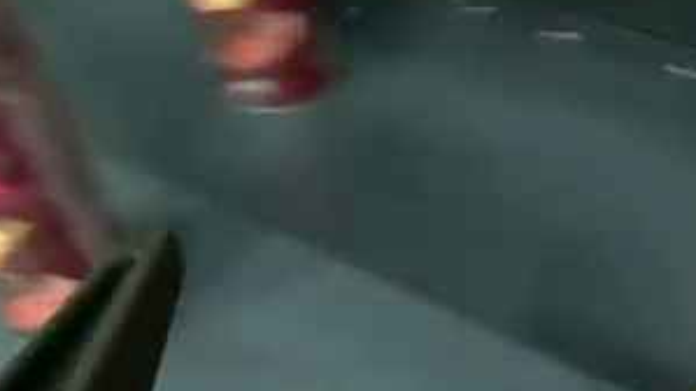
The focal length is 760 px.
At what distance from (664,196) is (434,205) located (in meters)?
0.12

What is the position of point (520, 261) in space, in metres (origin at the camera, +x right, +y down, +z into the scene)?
(0.083, 0.032, 0.357)

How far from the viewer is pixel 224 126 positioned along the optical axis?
0.45 meters

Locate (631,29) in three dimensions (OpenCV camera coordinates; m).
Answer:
(0.171, -0.100, 0.455)

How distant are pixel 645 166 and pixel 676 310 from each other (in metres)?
0.09

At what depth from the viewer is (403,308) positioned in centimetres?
35.0

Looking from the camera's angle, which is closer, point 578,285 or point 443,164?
point 578,285

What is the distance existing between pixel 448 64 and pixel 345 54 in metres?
0.06

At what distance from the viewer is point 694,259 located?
0.34 meters

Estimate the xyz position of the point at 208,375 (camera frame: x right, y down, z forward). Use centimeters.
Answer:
(-6.2, 8.1, 34.1)

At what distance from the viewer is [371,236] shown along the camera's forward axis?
38.0 centimetres

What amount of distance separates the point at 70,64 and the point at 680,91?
37.1cm

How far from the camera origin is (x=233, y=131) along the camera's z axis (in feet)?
1.46

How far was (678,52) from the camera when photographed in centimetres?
43.4

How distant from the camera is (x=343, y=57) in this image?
476mm

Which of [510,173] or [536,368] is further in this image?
[510,173]

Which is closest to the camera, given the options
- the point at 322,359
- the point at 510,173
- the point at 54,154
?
the point at 54,154

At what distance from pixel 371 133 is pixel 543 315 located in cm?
14.9

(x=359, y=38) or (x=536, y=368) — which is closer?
(x=536, y=368)

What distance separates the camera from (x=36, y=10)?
557 mm

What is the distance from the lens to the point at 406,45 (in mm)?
474

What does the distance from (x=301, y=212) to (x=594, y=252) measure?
0.489ft

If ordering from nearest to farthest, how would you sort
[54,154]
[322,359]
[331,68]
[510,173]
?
[54,154] < [322,359] < [510,173] < [331,68]
